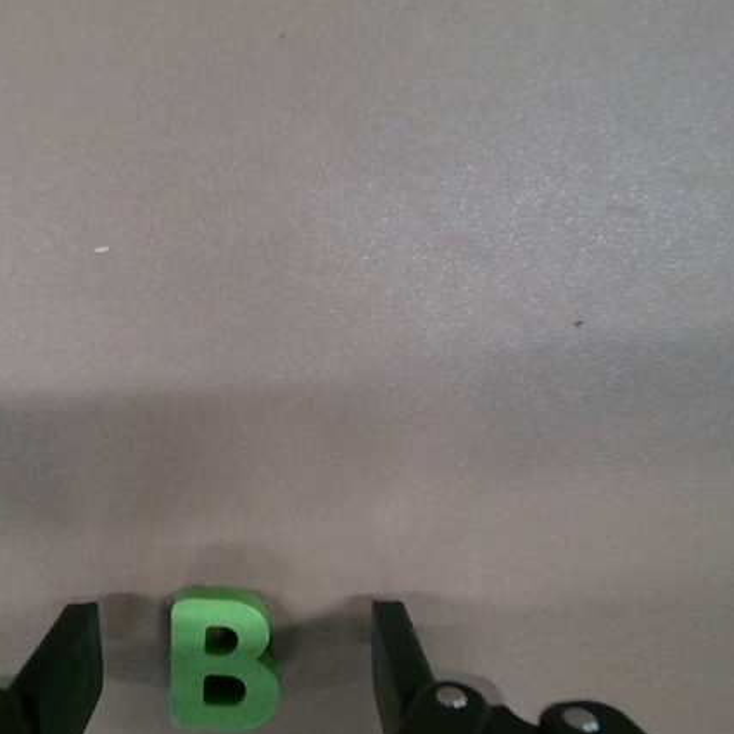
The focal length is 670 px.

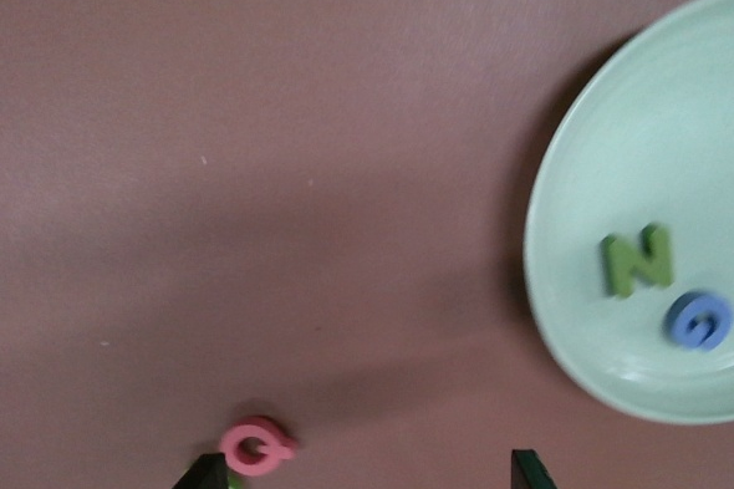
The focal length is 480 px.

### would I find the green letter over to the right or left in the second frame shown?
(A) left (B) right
B

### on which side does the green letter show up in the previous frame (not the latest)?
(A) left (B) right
A

